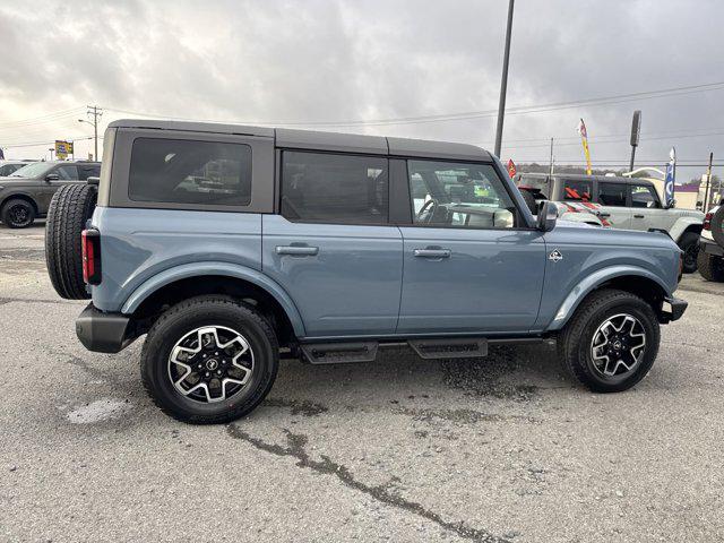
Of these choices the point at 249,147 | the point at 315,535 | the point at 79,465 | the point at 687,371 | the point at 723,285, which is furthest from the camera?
the point at 723,285

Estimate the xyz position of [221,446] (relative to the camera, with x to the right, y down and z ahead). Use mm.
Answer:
(-838, 1040, 3115)

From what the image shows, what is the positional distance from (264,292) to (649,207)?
9459 mm

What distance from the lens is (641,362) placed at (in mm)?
4094

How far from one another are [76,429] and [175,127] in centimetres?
199

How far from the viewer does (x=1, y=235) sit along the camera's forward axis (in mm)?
12156

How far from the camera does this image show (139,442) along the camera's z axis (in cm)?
312

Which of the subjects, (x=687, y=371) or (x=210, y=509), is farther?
(x=687, y=371)

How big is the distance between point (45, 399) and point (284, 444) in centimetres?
181

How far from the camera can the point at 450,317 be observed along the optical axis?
373 centimetres

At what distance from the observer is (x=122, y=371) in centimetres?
418

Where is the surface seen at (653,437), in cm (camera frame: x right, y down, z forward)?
(188, 107, 337)

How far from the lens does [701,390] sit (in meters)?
4.20

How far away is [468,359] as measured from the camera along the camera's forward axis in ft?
15.6

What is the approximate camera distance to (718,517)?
2566mm

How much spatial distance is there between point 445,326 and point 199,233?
179 centimetres

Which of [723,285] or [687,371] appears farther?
[723,285]

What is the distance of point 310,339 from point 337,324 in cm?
23

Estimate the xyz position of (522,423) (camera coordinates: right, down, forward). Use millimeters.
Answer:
(1079, 1025, 3527)

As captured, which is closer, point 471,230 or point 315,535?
point 315,535

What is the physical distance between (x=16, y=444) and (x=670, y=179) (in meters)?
15.6

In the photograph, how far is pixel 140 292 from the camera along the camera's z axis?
10.4 feet

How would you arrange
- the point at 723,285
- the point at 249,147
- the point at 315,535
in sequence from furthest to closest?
the point at 723,285 → the point at 249,147 → the point at 315,535
